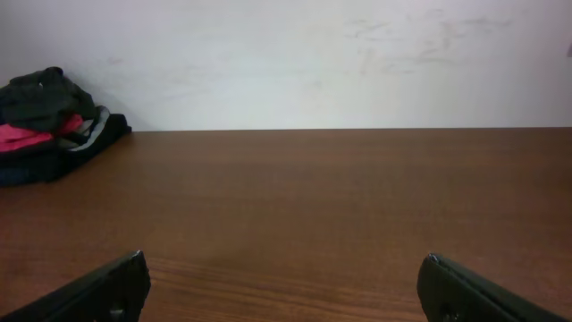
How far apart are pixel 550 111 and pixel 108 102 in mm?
936

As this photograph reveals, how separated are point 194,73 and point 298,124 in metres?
0.250

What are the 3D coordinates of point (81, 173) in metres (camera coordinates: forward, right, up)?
(0.566, -0.397, -0.026)

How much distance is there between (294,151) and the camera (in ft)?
1.801

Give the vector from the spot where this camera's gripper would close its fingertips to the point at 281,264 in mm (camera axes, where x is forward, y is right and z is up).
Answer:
(223, -1, -80)

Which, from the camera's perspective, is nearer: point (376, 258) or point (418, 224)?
point (376, 258)

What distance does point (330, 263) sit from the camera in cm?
31.2

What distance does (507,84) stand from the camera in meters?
0.512

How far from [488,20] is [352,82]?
0.237m

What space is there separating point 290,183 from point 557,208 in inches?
13.32

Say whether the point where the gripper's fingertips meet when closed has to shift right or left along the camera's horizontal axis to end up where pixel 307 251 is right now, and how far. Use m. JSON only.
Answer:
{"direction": "right", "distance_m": 0.028}

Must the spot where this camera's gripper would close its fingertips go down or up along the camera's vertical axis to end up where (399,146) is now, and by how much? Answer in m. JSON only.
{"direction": "up", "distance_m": 0.060}

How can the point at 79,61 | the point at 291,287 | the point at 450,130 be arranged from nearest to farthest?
the point at 291,287 → the point at 450,130 → the point at 79,61

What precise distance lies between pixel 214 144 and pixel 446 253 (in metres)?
0.462

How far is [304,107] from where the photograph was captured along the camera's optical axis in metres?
0.613

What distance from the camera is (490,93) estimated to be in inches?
20.69

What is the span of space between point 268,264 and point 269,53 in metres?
0.414

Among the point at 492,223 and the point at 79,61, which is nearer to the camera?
the point at 492,223

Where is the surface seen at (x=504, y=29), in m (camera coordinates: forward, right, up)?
(0.473, 0.365, 0.216)

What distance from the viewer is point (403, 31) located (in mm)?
507

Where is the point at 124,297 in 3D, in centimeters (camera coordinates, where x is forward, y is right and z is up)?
(8.1, -4.5, -3.9)

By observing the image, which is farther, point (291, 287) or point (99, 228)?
point (99, 228)

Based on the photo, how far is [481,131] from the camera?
0.543 metres

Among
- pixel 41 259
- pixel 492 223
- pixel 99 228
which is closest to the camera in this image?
pixel 492 223

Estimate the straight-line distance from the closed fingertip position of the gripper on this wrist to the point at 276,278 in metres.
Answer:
0.225

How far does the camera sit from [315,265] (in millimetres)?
311

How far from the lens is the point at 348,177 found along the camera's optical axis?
0.456 m
